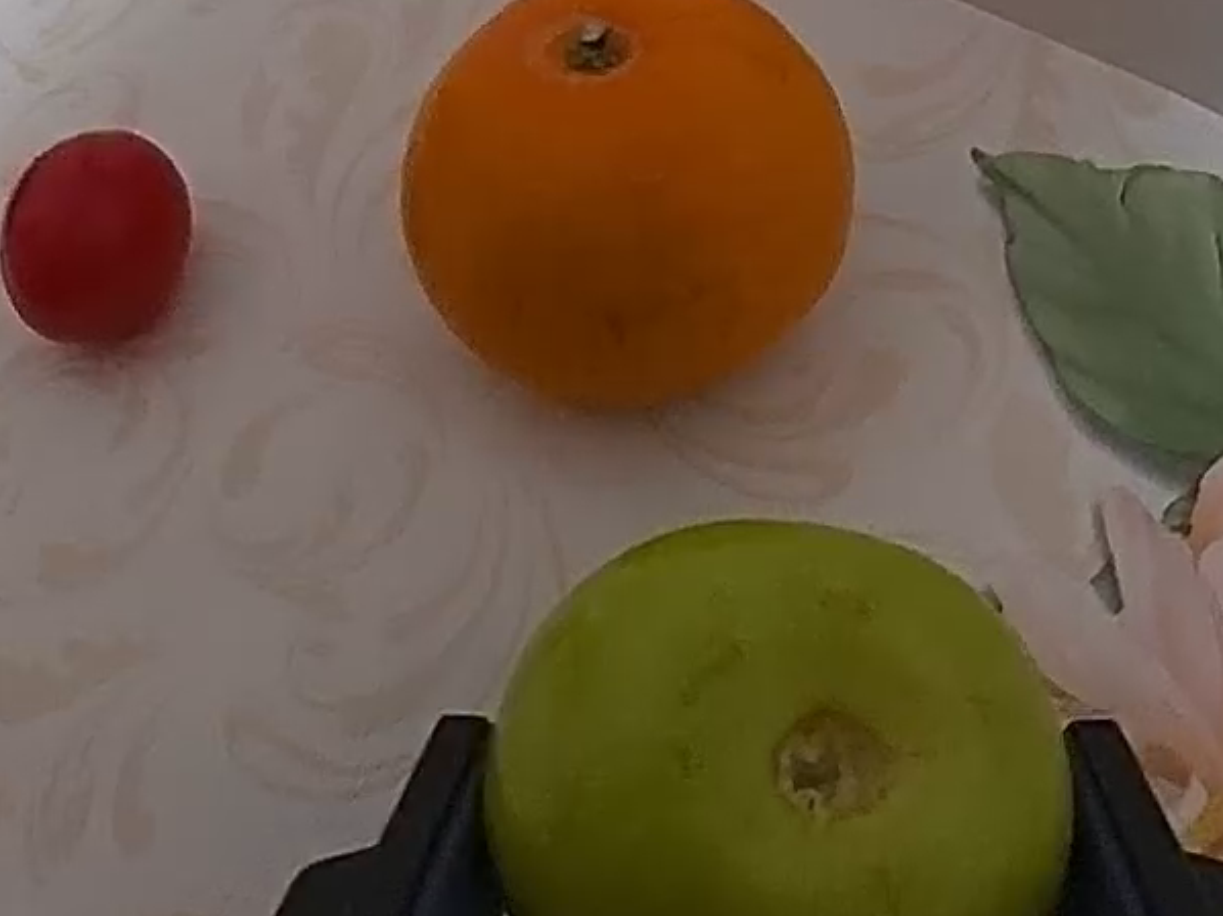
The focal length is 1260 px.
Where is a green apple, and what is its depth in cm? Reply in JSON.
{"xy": [782, 788], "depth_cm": 9.1}
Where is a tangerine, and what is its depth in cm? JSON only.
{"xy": [635, 160], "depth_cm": 13.7}
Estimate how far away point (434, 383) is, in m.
0.170
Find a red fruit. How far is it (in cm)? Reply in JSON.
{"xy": [101, 225], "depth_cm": 16.1}
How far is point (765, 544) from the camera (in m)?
0.103
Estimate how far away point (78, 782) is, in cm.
13.9
